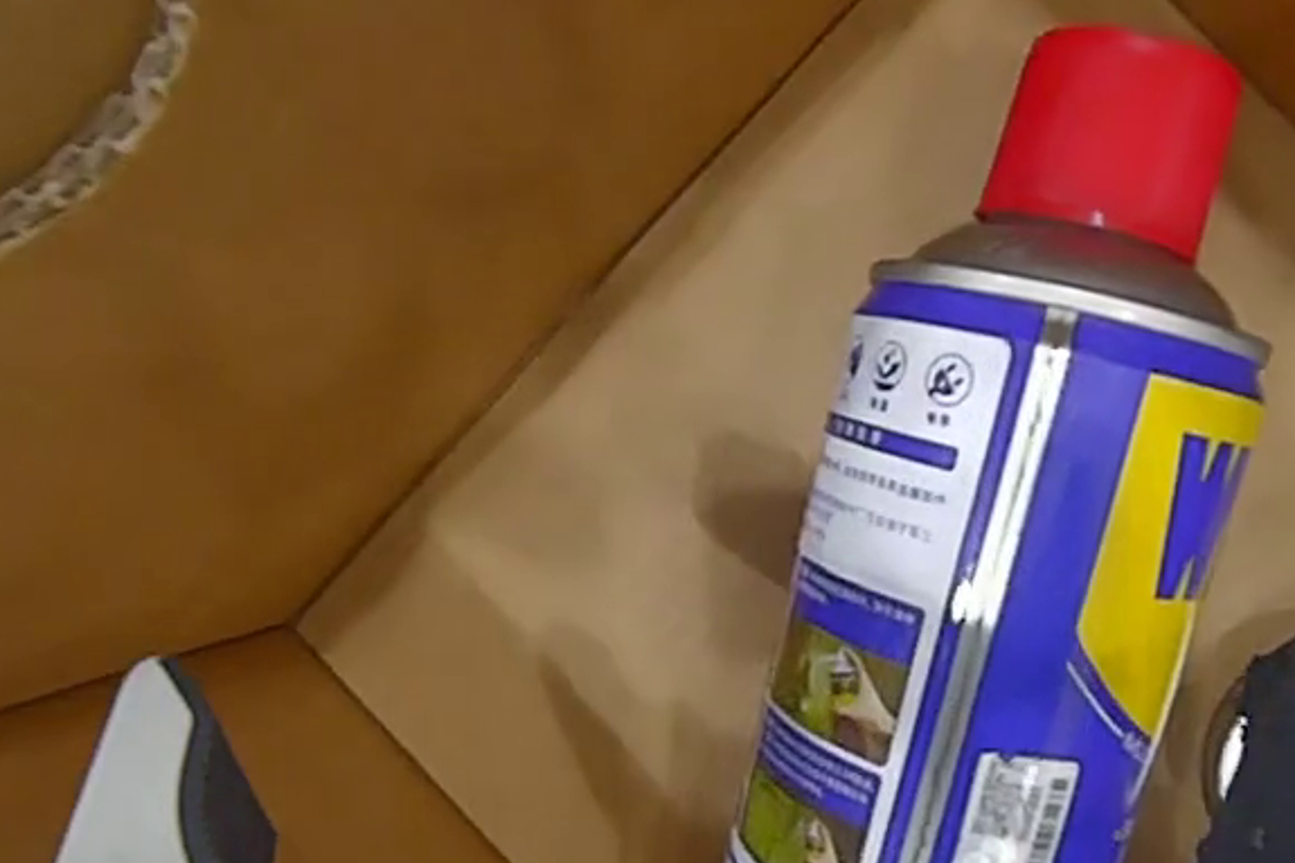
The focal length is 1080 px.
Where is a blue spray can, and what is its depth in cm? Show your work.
Pixel: (962, 710)
Edges: (792, 603), (1171, 702)
Span in the image = sqrt((1171 - 792)^2 + (702 - 603)^2) = 392 px
Real span ≈ 5.8 cm
Distance from the camera = focal length * real span / span in the image = 1080 * 5.8 / 392 = 16.0 cm
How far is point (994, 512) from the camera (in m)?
0.144
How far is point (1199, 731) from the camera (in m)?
0.207
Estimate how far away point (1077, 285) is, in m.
0.137
